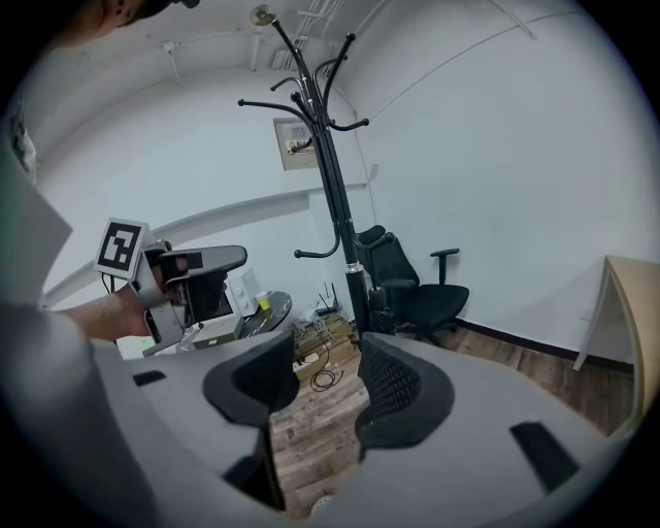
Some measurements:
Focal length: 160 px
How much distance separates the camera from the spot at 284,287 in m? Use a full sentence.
From where the picture was taken, the spot at 284,287 is about 1.37 m away.

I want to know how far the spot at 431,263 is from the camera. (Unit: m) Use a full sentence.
The camera sees the spot at 431,263 at a depth of 1.21 m.

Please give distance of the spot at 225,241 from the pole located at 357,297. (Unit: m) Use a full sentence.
The distance separating the spot at 225,241 and the pole located at 357,297 is roughly 1.21 m.

